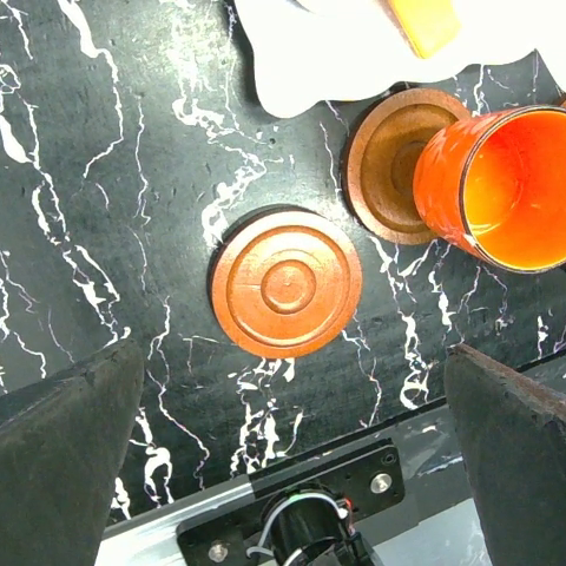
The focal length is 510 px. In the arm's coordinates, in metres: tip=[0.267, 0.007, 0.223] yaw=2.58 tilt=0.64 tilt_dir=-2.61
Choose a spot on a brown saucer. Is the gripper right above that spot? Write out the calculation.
Brown saucer: at (418, 111)
Where the gripper would land: (193, 220)
Gap right in the picture ≈ 0.155 m
Gap up in the picture ≈ 0.069 m
Picture right, in the arm's axes = (cos(yaw), sin(yaw)) = (cos(2.58), sin(2.58)) = (-0.846, 0.533)
Picture up, in the arm's axes = (-sin(yaw), cos(yaw)) = (-0.533, -0.846)
Move = gap right * picture right + gap up * picture up = 0.155 * (-0.846, 0.533) + 0.069 * (-0.533, -0.846) = (-0.168, 0.024) m
Target = tip + move = (0.267, 0.007) + (-0.168, 0.024) = (0.099, 0.031) m
Length of the move = sqrt((-0.168)^2 + 0.024^2) = 0.170 m
Lined up (within 0.02 m)? 0.170 >= 0.02, so no
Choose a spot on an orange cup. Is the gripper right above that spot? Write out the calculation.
Orange cup: at (512, 176)
Where the gripper would land: (193, 220)
Gap right in the picture ≈ 0.198 m
Gap up in the picture ≈ 0.029 m
Picture right, in the arm's axes = (cos(yaw), sin(yaw)) = (cos(2.58), sin(2.58)) = (-0.846, 0.533)
Picture up, in the arm's axes = (-sin(yaw), cos(yaw)) = (-0.533, -0.846)
Move = gap right * picture right + gap up * picture up = 0.198 * (-0.846, 0.533) + 0.029 * (-0.533, -0.846) = (-0.183, 0.081) m
Target = tip + move = (0.267, 0.007) + (-0.183, 0.081) = (0.084, 0.088) m
Length of the move = sqrt((-0.183)^2 + 0.081^2) = 0.200 m
Lined up (within 0.02 m)? 0.200 >= 0.02, so no
